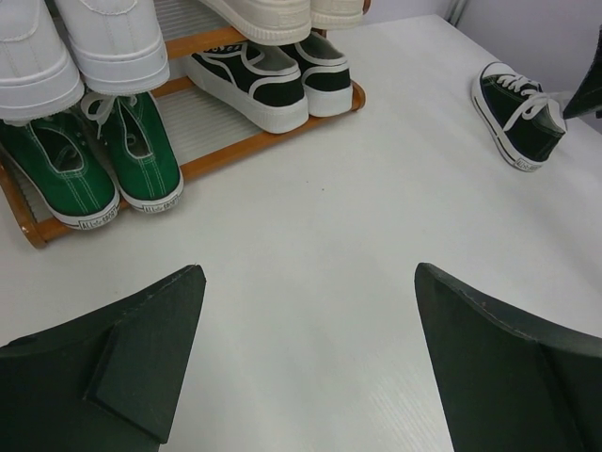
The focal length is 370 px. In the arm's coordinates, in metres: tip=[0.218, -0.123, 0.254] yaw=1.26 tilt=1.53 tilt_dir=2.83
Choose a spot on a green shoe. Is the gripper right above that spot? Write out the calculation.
Green shoe: pixel (49, 148)
Spot straight below the gripper: (278, 405)
Gap right in the image: about -0.251 m
Gap up in the image: about 0.209 m
Image right, in the arm's axes = (cos(yaw), sin(yaw)) = (cos(1.26), sin(1.26)) = (0.306, 0.952)
Image up, in the arm's axes = (-sin(yaw), cos(yaw)) = (-0.952, 0.306)
Move = gap right * image right + gap up * image up = -0.251 * (0.306, 0.952) + 0.209 * (-0.952, 0.306) = (-0.276, -0.175) m
New position = tip + move = (0.218, -0.123) + (-0.276, -0.175) = (-0.058, -0.298) m
Length of the move = sqrt((-0.276)^2 + (-0.175)^2) = 0.327 m
Lined up (within 0.02 m)? 0.327 >= 0.02, so no
